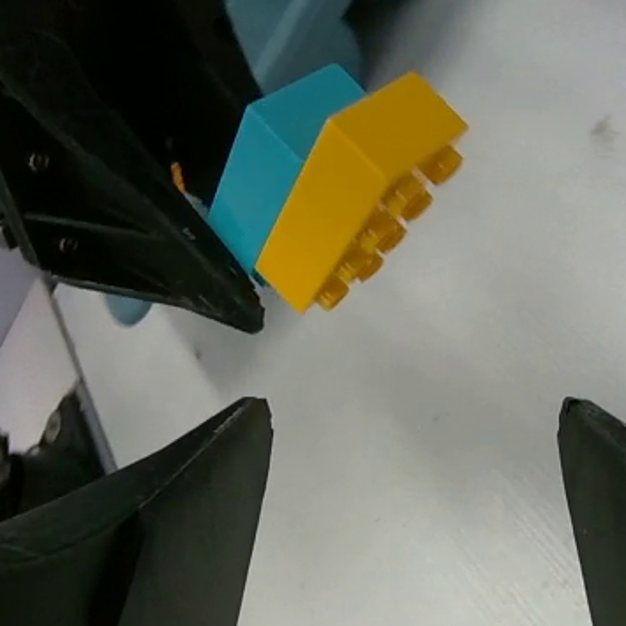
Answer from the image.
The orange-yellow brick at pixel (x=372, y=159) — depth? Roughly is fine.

Somewhere near 15cm.

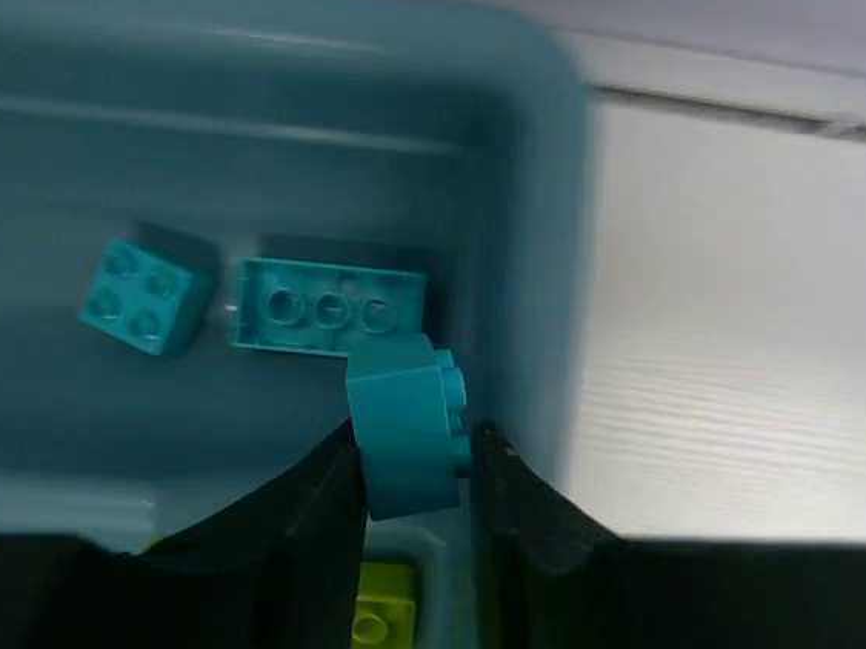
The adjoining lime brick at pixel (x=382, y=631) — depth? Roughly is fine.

Somewhere near 21cm.

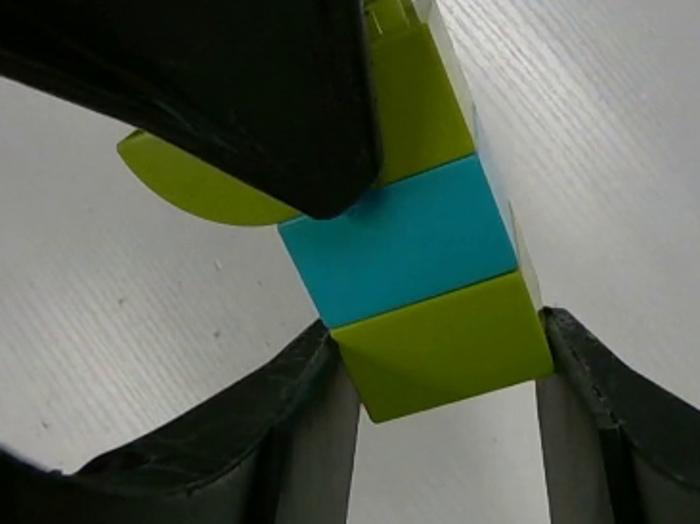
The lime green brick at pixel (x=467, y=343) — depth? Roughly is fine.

Somewhere near 12cm.

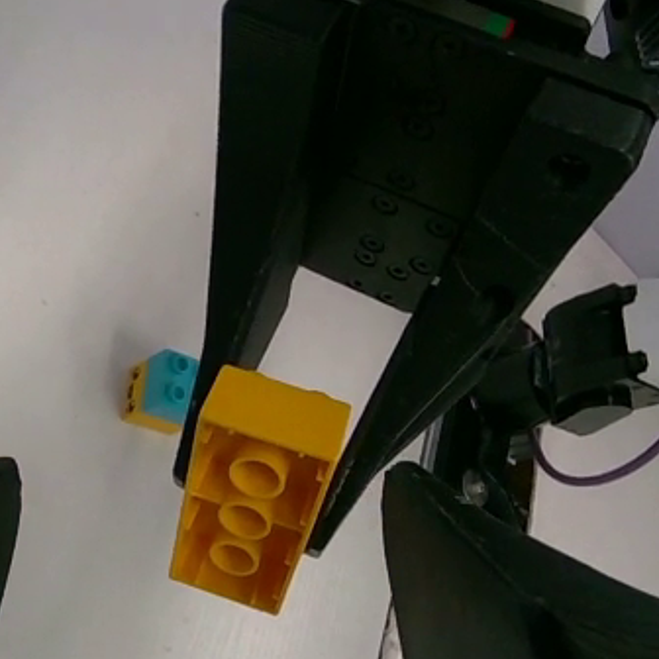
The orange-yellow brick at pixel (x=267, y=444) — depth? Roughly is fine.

Somewhere near 17cm.

